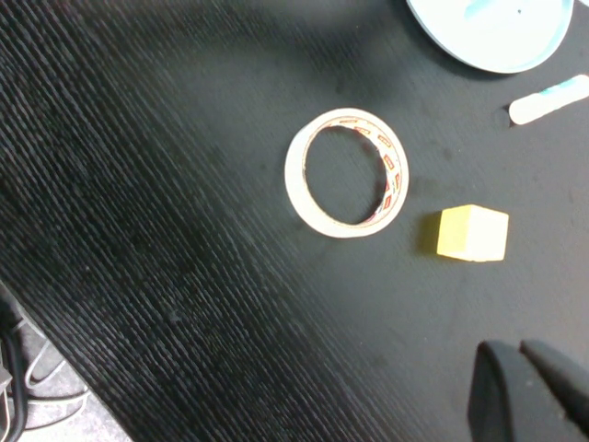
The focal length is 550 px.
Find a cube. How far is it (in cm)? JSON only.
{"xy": [471, 233], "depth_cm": 44.8}
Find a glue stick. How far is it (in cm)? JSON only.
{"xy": [551, 100], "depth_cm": 53.0}
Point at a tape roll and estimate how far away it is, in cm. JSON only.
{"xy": [345, 171], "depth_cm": 45.3}
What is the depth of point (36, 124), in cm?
36.7
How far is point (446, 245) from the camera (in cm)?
46.8
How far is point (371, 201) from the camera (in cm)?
46.0
